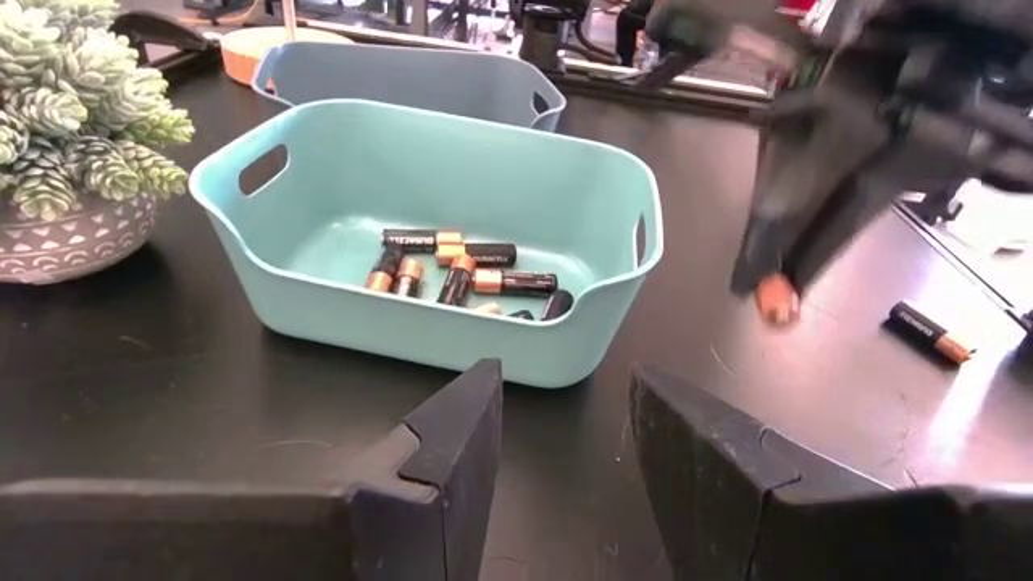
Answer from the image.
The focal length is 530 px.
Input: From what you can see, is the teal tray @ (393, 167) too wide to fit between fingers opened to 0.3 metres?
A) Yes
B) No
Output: B
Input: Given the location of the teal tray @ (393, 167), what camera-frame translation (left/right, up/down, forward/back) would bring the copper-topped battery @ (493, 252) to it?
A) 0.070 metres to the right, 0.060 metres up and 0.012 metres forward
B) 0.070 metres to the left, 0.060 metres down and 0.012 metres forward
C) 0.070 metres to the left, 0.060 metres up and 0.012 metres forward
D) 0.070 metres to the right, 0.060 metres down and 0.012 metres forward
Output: C
